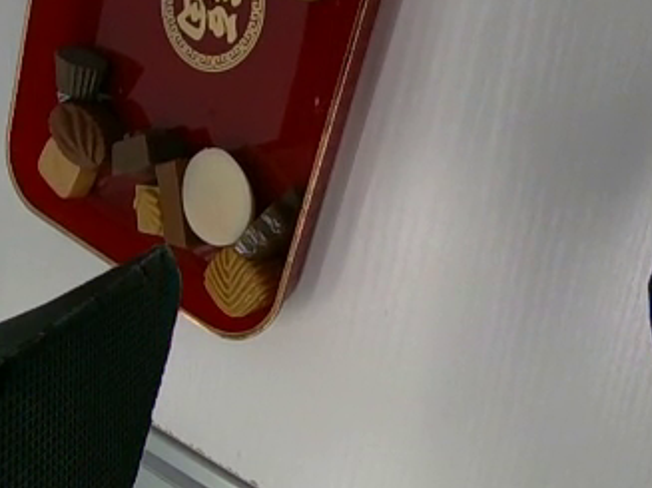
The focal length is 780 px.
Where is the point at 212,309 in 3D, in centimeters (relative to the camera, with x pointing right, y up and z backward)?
(-4.4, -2.6, -32.4)

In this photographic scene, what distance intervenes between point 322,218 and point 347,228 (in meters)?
0.012

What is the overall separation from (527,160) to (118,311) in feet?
0.536

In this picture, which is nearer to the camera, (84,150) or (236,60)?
(236,60)

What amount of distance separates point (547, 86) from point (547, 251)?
5.5 centimetres

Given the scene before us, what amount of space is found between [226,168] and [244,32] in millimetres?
54

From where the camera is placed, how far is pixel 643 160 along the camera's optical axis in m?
0.229

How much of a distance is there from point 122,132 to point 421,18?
0.507 ft

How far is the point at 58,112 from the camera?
347 millimetres

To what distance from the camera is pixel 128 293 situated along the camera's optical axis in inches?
5.16

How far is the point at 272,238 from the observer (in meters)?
0.297

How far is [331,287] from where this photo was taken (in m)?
0.310

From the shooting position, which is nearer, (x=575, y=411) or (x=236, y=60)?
(x=575, y=411)

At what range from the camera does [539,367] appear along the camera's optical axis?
0.868 ft

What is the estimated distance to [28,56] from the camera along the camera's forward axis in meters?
0.359

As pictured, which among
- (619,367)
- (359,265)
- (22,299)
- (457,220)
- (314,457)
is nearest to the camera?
(619,367)

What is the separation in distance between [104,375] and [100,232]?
0.249 meters

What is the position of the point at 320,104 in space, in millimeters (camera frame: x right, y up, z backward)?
(-2, 53, -294)

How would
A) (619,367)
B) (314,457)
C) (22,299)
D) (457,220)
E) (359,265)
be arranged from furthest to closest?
1. (22,299)
2. (314,457)
3. (359,265)
4. (457,220)
5. (619,367)

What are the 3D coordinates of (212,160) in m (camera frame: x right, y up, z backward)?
(-0.044, 0.033, -0.312)

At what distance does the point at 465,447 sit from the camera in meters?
0.289

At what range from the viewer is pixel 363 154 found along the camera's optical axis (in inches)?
11.36

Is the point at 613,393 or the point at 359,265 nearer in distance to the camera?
the point at 613,393
